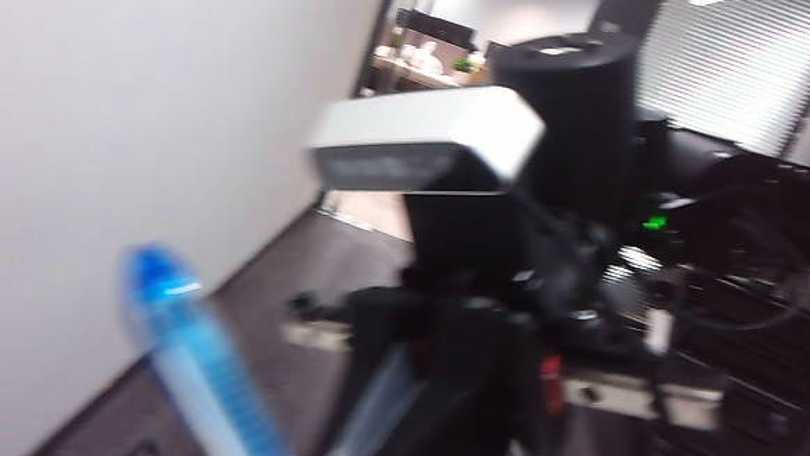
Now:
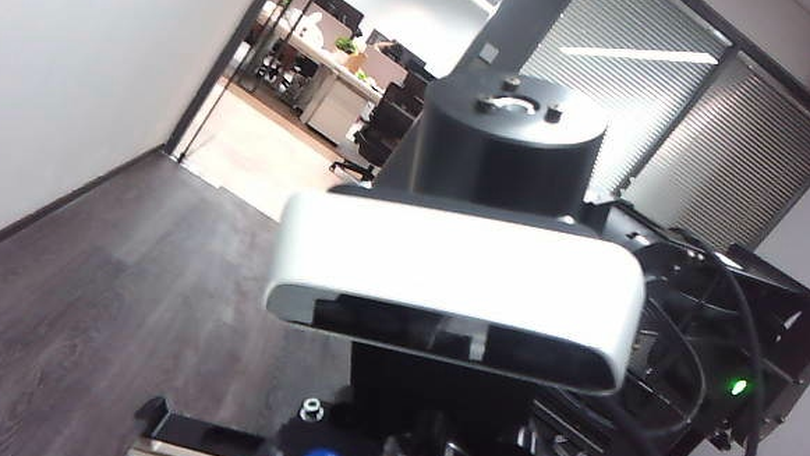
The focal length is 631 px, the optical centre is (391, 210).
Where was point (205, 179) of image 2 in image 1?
[358, 225]
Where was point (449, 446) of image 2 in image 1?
moved
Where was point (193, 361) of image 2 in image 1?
hidden
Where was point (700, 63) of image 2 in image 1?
out of view
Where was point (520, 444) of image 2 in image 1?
moved
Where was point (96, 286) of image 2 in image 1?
[283, 342]
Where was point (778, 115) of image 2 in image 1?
out of view
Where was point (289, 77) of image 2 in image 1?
hidden
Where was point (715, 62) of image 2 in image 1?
out of view
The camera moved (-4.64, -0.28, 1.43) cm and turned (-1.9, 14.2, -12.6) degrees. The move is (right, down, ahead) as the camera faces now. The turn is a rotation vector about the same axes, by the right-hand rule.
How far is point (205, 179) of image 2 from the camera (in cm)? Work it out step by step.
Match in image 1: (358, 225)
Lens distortion: small
Without the rotation = (358, 225) rotated by (1.9, -14.2, 12.6) degrees = (197, 179)
Parallax in x = 197 - 205 = -8 px, too small to triangulate
Depth by eye ≈ 336.4 cm
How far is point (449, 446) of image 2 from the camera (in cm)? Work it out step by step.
Match in image 1: it moved, so can't triangulate
Depth by eye ≈ 18.1 cm
